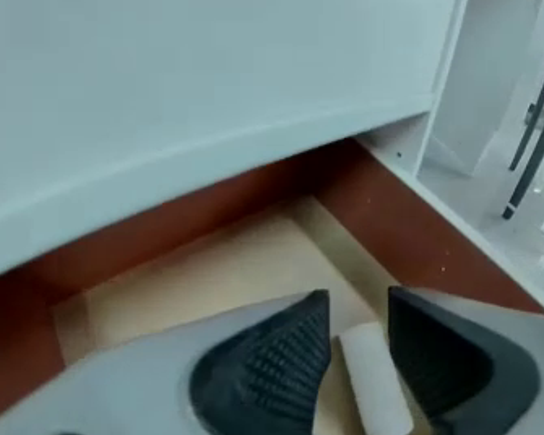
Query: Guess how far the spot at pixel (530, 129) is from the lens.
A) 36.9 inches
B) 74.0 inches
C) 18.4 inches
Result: C
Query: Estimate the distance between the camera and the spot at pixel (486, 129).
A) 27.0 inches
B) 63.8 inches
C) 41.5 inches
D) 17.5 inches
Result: D
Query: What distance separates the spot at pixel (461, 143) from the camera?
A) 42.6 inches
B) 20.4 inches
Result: B
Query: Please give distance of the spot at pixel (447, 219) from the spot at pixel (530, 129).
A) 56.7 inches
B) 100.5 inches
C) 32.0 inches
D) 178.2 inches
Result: C
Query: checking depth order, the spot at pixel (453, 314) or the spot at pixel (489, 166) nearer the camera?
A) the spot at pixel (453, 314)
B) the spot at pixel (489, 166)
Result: A
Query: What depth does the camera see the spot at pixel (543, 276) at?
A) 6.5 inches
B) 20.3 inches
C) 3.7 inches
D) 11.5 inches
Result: D
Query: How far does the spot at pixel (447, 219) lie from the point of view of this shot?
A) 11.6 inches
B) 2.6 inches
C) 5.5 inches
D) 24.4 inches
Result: C
